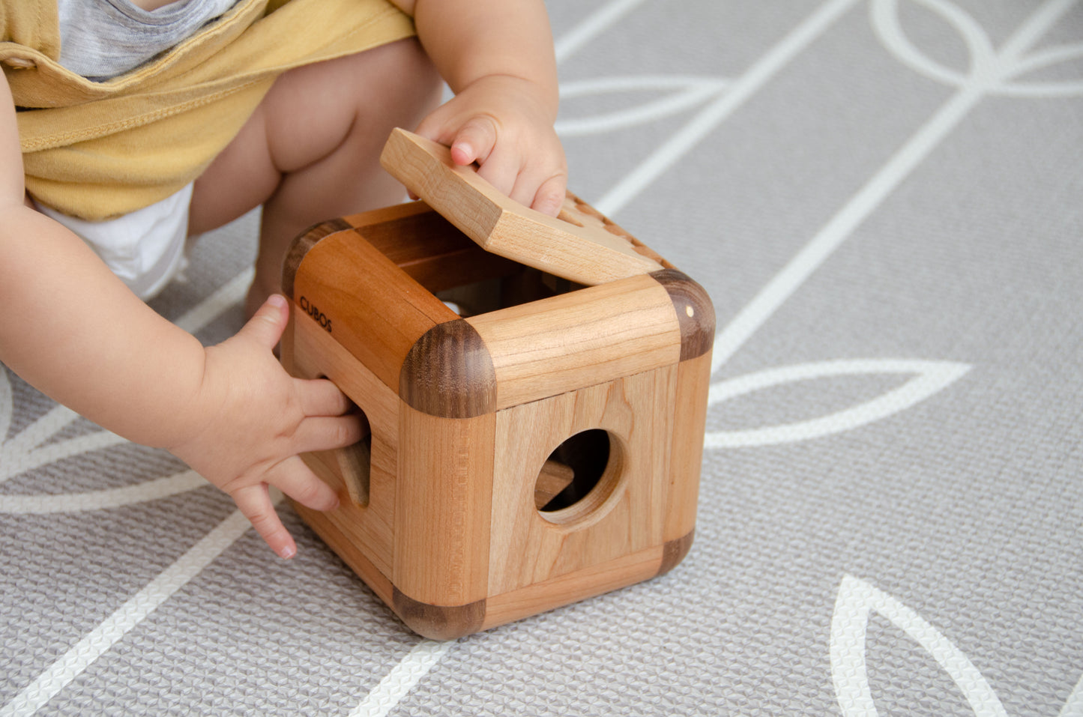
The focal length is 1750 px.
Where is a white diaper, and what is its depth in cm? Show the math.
Pixel: (139, 242)
Endpoints: (38, 209), (184, 243)
Apparent size = √((184 − 38)² + (243 − 209)²) = 150 px
Actual size ≈ 6.5 cm
Distance = focal length × actual size ÷ apparent size = 1750 × 6.5 ÷ 150 = 75.8 cm
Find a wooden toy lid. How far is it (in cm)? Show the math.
Pixel: (510, 218)
Endpoints: (382, 155), (655, 270)
Apparent size = √((655 − 382)² + (270 − 155)²) = 296 px
Actual size ≈ 11.1 cm
Distance = focal length × actual size ÷ apparent size = 1750 × 11.1 ÷ 296 = 65.6 cm
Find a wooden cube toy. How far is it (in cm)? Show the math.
Pixel: (498, 398)
Endpoints: (390, 138), (581, 598)
Apparent size = √((581 − 390)² + (598 − 138)²) = 498 px
Actual size ≈ 18.8 cm
Distance = focal length × actual size ÷ apparent size = 1750 × 18.8 ÷ 498 = 66.1 cm
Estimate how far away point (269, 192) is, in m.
0.82
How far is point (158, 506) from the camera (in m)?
0.74
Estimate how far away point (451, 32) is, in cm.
75.6
